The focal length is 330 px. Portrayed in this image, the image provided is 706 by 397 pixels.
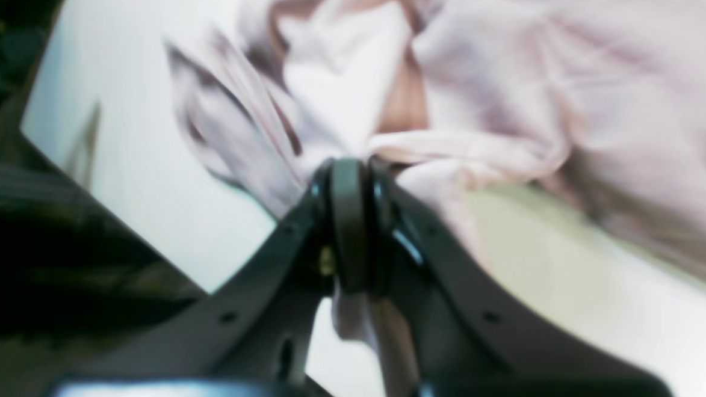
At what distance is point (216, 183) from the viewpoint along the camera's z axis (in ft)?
0.99

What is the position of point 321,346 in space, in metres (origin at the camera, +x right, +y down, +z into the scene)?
(-0.023, 0.108, 0.239)

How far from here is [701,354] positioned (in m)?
0.14

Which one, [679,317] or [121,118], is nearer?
[679,317]

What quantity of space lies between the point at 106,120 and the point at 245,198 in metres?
0.24

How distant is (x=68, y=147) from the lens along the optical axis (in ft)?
1.41

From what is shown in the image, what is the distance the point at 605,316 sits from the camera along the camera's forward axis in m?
0.16

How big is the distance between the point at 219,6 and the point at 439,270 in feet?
1.21

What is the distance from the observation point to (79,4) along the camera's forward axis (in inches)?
18.42

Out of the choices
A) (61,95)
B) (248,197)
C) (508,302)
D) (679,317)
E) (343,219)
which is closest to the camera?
(508,302)

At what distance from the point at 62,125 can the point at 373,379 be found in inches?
19.94

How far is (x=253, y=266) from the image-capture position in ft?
0.24

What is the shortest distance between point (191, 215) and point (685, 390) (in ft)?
1.18

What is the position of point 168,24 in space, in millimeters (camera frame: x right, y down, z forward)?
(-198, -188, 364)

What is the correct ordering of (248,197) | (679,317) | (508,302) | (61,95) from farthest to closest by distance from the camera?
(61,95), (248,197), (679,317), (508,302)

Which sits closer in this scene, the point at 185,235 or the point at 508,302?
the point at 508,302

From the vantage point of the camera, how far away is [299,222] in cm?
8.8

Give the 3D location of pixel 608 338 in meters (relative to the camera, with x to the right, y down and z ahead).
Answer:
(0.131, 0.072, 0.162)

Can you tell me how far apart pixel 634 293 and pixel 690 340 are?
0.03 m

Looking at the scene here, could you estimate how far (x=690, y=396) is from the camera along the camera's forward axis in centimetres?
14.5

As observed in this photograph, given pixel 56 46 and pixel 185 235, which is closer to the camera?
pixel 185 235

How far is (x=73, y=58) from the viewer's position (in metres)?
0.46

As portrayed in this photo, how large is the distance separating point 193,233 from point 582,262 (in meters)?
0.30
